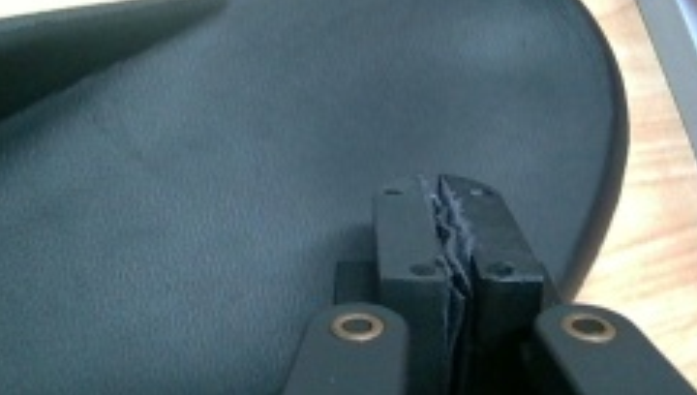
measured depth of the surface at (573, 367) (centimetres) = 6.4
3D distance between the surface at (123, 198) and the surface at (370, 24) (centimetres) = 6.7
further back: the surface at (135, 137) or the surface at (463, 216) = surface at (135, 137)
